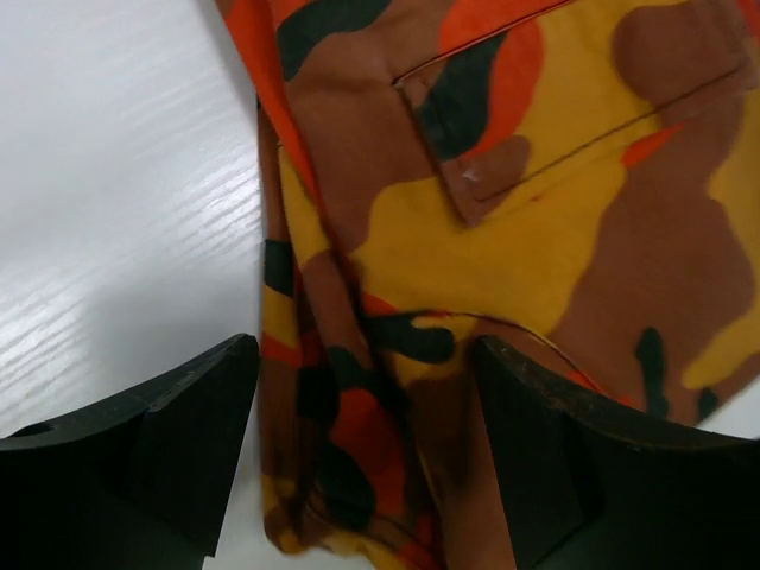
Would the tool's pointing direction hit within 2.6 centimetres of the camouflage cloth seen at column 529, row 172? No
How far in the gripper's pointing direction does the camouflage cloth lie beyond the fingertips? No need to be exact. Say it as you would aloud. Five centimetres
